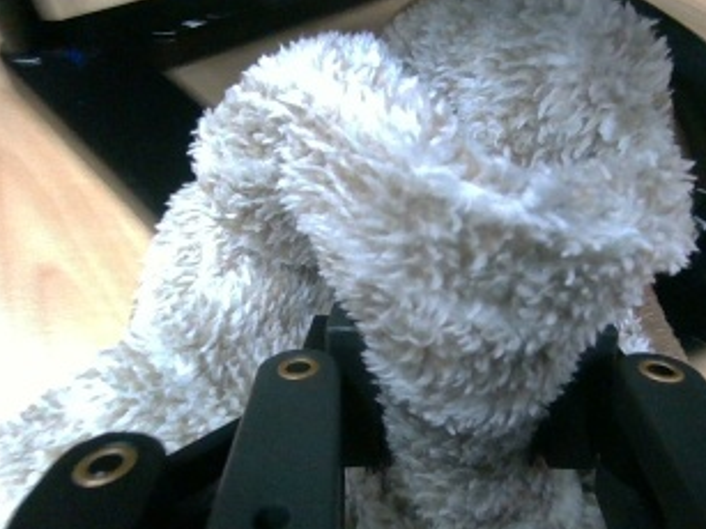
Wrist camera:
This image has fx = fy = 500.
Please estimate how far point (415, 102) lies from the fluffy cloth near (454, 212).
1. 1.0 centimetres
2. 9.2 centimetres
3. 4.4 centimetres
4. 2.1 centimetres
4
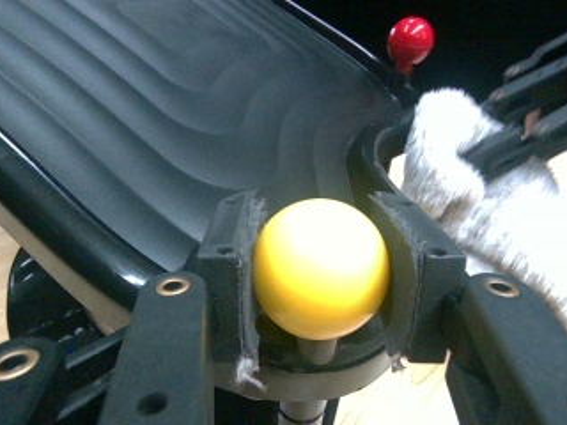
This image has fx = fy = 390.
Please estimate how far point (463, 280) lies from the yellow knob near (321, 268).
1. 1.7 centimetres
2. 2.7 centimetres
2
